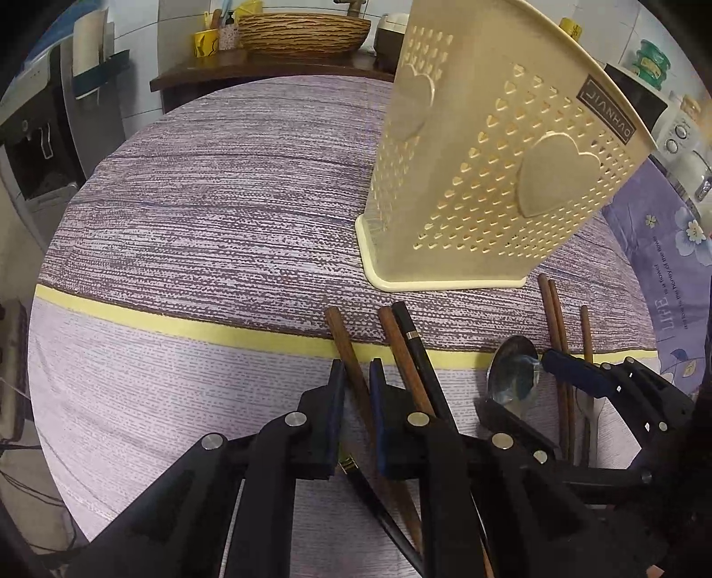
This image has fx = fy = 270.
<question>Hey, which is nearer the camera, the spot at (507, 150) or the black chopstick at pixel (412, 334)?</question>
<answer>spot at (507, 150)</answer>
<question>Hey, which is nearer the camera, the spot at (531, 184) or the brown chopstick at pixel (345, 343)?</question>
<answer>spot at (531, 184)</answer>
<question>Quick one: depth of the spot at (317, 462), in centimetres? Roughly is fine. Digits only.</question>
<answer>6</answer>
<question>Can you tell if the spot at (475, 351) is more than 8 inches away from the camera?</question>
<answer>no</answer>
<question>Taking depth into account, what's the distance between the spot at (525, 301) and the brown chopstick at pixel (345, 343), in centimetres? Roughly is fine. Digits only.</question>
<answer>14</answer>
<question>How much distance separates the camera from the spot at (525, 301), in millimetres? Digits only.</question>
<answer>179</answer>
